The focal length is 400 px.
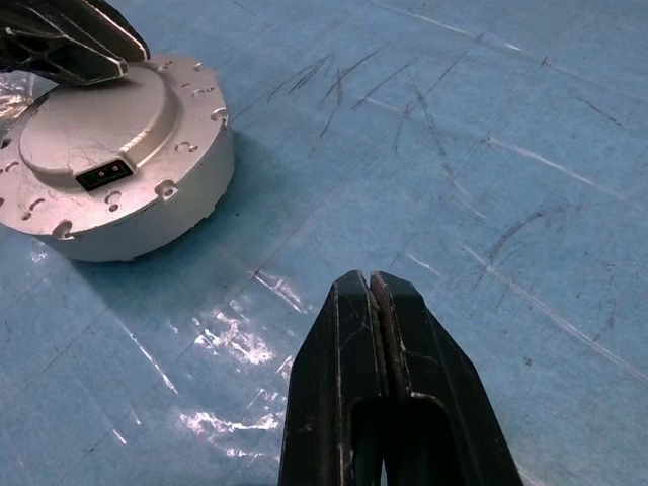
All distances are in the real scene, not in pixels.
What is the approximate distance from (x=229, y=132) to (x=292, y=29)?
4.59 inches

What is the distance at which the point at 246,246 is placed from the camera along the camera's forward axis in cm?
16.1

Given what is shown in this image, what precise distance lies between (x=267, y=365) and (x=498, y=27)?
20.7 cm

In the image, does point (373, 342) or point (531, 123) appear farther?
point (531, 123)

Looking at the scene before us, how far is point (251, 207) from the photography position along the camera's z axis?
0.562 ft

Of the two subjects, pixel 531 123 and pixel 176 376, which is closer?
pixel 176 376

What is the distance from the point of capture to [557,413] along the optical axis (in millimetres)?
115

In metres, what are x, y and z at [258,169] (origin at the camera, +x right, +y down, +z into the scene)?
(-0.027, -0.034, 0.182)

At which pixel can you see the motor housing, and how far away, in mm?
(152, 208), 136 mm

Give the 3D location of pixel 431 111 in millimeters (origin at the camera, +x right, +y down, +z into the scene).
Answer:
(53, -61, 185)

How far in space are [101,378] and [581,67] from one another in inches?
9.59

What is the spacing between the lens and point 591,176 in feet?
0.51

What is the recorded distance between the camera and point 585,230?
0.471ft

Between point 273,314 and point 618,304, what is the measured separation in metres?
0.12

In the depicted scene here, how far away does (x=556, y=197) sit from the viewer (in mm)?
152

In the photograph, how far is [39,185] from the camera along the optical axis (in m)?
0.14

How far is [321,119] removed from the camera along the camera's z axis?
19.3 cm
